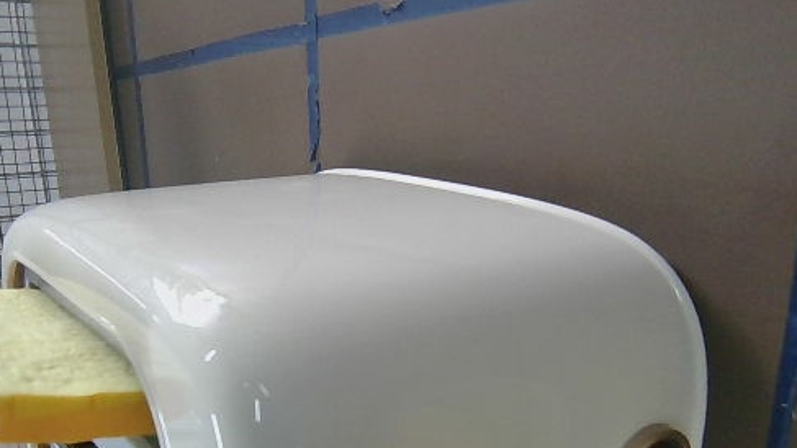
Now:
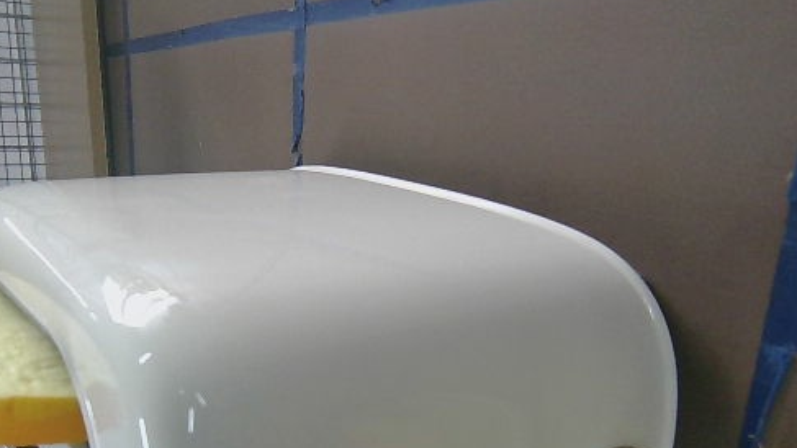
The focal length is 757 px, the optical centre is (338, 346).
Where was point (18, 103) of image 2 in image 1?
[29, 131]
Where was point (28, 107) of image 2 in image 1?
[39, 133]
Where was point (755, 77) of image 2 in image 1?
[766, 63]
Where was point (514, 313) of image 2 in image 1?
[553, 300]
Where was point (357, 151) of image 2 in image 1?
[376, 156]
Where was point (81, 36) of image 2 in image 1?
[90, 62]
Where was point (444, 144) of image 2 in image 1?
[463, 145]
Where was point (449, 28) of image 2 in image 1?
[461, 33]
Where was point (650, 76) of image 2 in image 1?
[663, 67]
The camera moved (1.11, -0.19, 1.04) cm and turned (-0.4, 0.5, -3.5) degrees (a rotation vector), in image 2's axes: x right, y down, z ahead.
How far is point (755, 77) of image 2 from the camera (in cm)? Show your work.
Same point in image 1: (766, 63)
Lens distortion: small
Corrected for the turn = (766, 63) rotated by (0.4, -0.5, 3.5) degrees = (775, 85)
Shift in x = 775 - 755 = 20 px
Pixels from centre = 775 - 338 = 437 px
Depth = (focal length · move right - pixels from centre · move ahead) / shift = (757 · 1.11 - 437 · 1.04) / 20 = (840.27 - 454.48) / 20 = 385.79 / 20 = 19.3 cm
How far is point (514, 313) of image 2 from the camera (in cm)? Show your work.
Same point in image 1: (553, 300)
Lens distortion: small
Corrected for the turn = (553, 300) rotated by (0.4, -0.5, 3.5) degrees = (549, 308)
Shift in x = 549 - 514 = 35 px
Pixels from centre = 549 - 338 = 211 px
Depth = (focal length · move right - pixels from centre · move ahead) / shift = (757 · 1.11 - 211 · 1.04) / 35 = (840.27 - 219.44) / 35 = 620.83 / 35 = 17.7 cm
